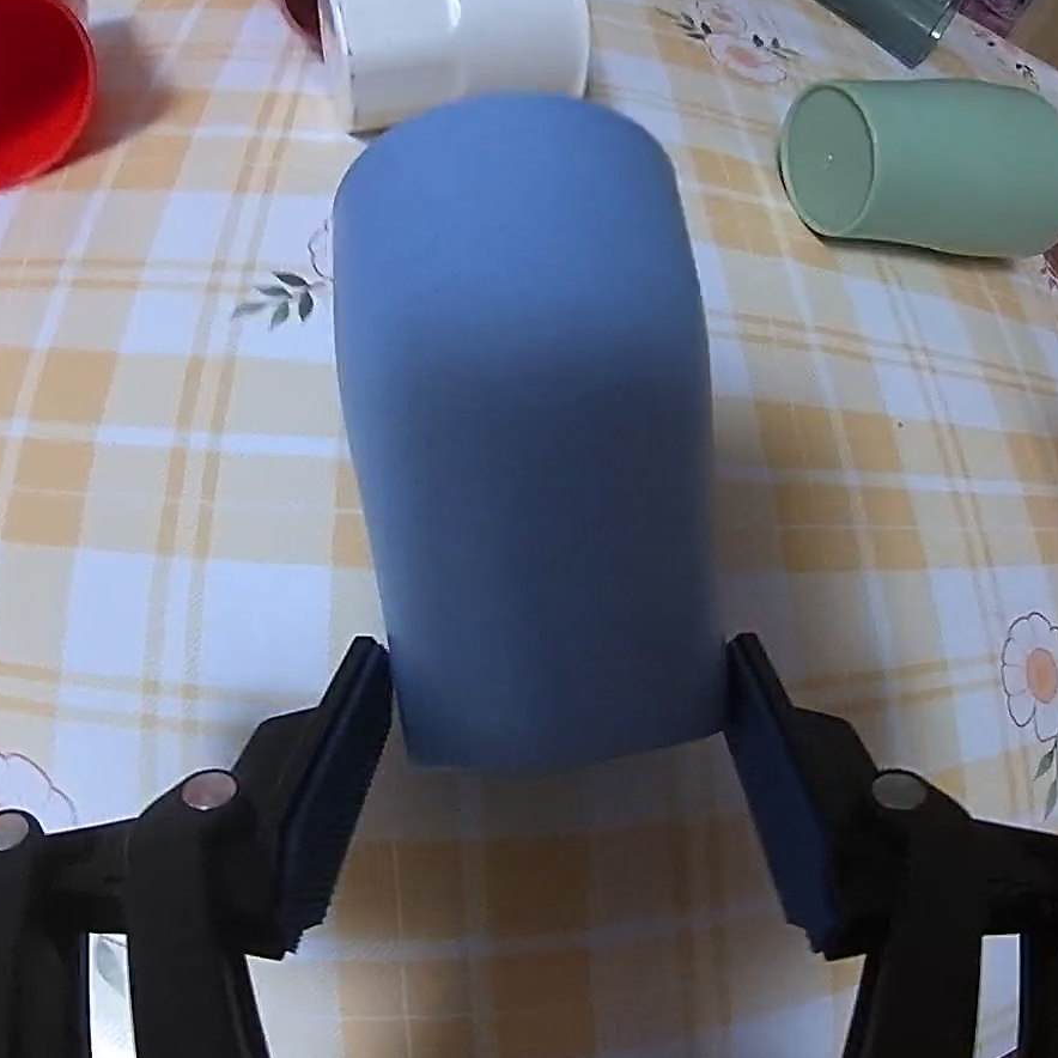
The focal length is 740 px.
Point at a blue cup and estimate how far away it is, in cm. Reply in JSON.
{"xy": [520, 298], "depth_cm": 9.7}
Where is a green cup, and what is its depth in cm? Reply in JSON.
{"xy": [972, 169], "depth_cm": 20.7}
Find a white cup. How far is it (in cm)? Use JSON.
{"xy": [420, 28], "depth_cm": 16.8}
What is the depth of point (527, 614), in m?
0.095
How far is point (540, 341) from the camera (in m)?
0.096
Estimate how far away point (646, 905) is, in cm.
13.0
